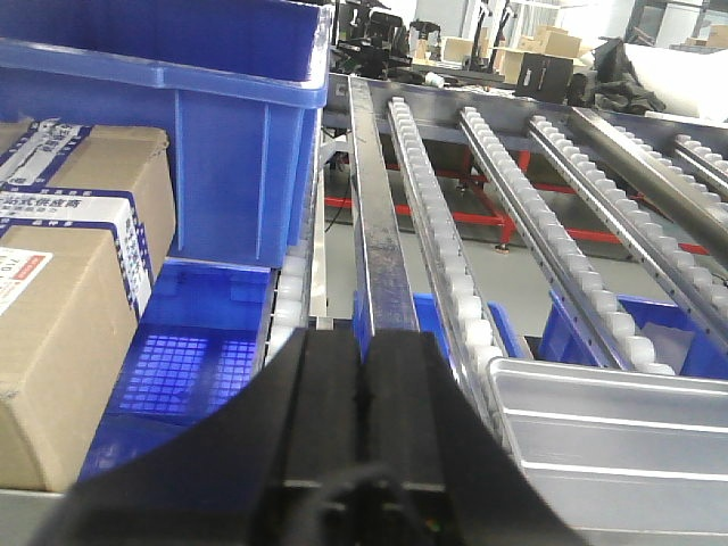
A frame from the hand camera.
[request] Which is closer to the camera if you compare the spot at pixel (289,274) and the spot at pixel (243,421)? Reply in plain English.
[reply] Closer: the spot at pixel (243,421)
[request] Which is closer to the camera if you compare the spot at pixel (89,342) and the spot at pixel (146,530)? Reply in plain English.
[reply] Closer: the spot at pixel (146,530)
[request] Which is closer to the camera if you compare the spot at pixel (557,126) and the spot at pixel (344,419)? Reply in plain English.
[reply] Closer: the spot at pixel (344,419)
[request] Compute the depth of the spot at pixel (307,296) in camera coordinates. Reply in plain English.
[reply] About 50.8 centimetres from the camera.
